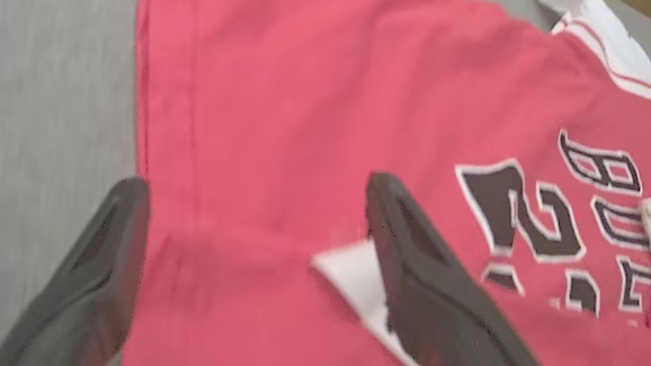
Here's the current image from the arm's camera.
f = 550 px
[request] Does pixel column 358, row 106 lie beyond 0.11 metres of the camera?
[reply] Yes.
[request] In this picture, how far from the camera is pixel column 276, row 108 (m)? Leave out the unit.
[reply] 0.203
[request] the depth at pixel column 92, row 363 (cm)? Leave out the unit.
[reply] 7.5
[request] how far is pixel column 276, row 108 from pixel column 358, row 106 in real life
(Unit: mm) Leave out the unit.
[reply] 41
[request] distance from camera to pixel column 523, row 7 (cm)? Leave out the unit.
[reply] 37.4
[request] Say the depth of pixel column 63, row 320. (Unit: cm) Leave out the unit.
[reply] 7.3
